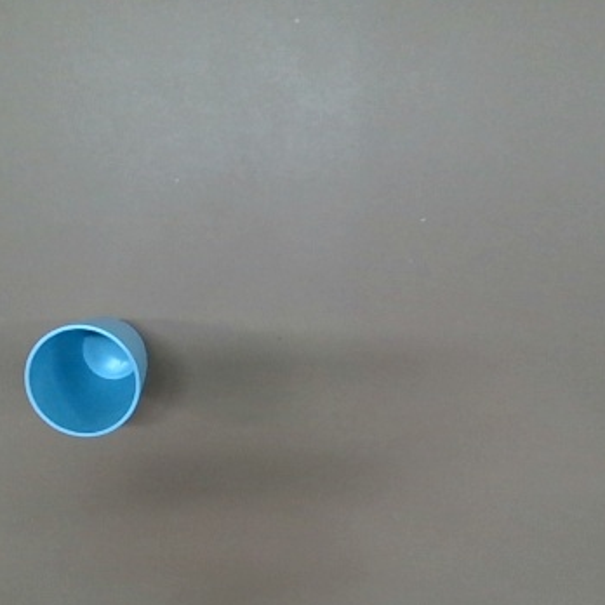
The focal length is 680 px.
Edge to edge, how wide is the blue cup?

roughly 8.4 centimetres

